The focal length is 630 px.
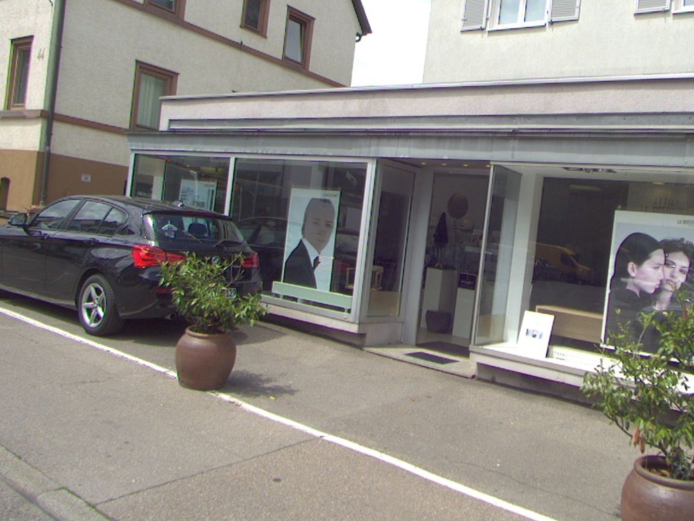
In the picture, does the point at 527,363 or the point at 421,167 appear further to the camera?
the point at 421,167

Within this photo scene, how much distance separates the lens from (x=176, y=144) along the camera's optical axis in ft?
33.1

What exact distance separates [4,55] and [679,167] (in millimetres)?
15790

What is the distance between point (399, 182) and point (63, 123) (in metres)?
10.1

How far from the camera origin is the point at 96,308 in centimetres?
707

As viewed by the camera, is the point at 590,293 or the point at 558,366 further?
the point at 590,293

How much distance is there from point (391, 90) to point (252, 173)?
5302 mm

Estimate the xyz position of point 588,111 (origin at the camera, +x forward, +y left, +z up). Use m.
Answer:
(6.32, -2.52, 1.50)

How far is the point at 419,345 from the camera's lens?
320 inches

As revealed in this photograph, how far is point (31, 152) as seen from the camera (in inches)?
583

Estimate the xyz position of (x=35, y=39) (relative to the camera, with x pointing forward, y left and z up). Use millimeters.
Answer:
(15058, 6677, 4641)

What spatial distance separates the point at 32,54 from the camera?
15.1 meters

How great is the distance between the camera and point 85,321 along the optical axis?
7.13 metres

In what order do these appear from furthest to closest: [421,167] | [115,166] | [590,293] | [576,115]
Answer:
1. [115,166]
2. [590,293]
3. [421,167]
4. [576,115]

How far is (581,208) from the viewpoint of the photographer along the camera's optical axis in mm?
12071

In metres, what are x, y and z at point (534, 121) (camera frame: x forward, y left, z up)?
(6.75, -2.07, 1.47)

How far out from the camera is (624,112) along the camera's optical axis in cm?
606

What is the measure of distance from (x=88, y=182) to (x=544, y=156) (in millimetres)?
12258

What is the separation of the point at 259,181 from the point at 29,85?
19.7 feet

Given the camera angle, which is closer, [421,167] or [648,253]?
[648,253]

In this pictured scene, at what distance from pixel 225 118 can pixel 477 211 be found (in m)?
4.87

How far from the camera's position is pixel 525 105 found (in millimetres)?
6816

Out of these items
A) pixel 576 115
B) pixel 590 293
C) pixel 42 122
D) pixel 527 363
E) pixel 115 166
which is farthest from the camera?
pixel 115 166
